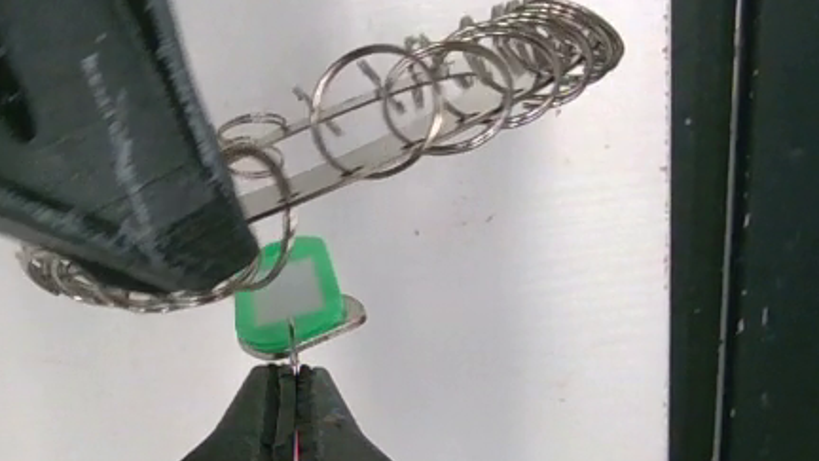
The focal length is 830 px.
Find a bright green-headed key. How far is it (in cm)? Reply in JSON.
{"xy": [298, 306], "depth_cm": 16.3}
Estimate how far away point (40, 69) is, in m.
0.104
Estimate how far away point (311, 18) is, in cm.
32.2
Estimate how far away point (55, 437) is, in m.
0.413
